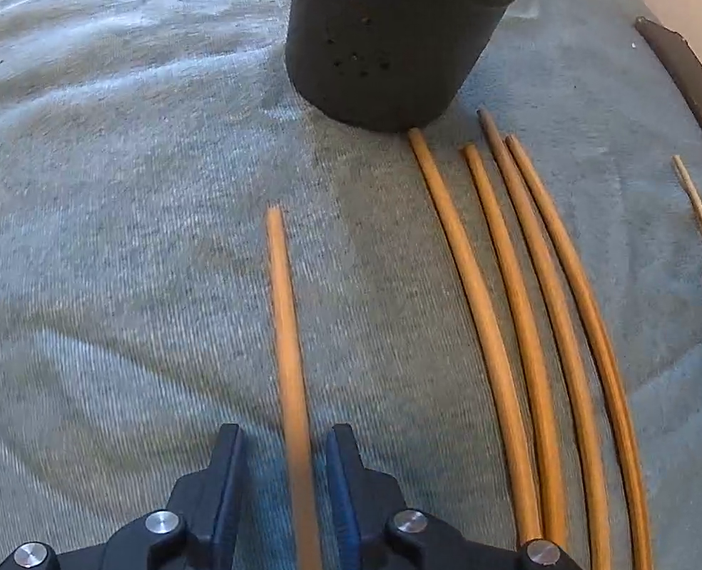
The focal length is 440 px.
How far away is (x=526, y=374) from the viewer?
0.14 m

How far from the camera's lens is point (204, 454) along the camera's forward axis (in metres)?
0.12

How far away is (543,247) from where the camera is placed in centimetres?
16.1

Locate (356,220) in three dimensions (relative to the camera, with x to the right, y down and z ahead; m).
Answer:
(0.002, -0.022, 0.152)

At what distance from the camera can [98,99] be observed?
0.488 feet

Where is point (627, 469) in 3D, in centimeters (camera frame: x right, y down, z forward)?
(11.5, 6.9, 14.0)

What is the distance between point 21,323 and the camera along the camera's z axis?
11.5cm

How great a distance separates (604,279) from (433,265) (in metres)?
0.08

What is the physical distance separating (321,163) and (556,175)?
10.8 centimetres

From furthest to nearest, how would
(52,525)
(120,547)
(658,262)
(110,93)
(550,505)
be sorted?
(658,262), (110,93), (550,505), (52,525), (120,547)

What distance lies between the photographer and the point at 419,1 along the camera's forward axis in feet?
0.36

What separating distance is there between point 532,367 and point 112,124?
0.595 feet

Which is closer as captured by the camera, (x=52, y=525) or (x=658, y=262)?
(x=52, y=525)

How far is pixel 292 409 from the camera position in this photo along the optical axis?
125 millimetres

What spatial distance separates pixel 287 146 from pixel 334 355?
7.9 centimetres

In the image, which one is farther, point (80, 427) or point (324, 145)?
point (324, 145)

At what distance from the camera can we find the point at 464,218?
0.16m

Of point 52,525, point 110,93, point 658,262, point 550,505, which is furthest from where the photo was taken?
point 658,262

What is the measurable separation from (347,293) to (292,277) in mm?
18

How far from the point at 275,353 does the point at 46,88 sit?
15.8cm

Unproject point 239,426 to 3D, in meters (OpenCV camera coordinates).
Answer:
(-0.032, 0.042, 0.122)

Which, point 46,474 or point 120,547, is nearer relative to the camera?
point 120,547

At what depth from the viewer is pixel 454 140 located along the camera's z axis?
175mm
